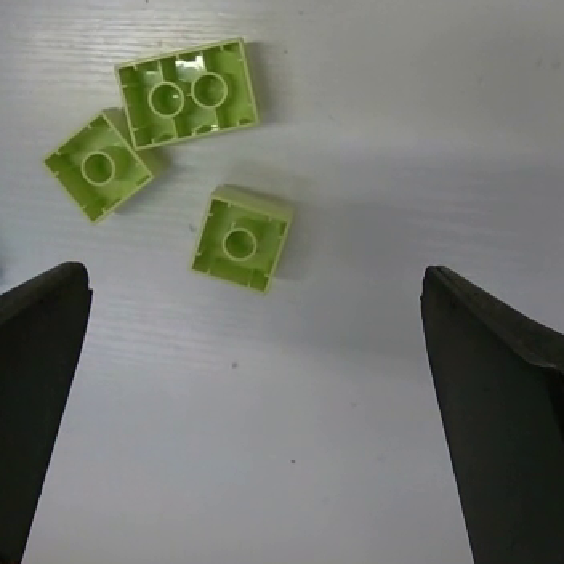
If the box drawn around the lime green lego located at [183, 95] is expanded until it covers the small lime-green plastic brick located at [96, 164] too, which vertical edge of the box stays where it was, the right or left one?
Answer: right
If the wrist rolled 180 degrees so the camera is upside down, would the small lime-green plastic brick located at [96, 164] show up to the left or right of the lime green lego located at [183, 95]?
Answer: right
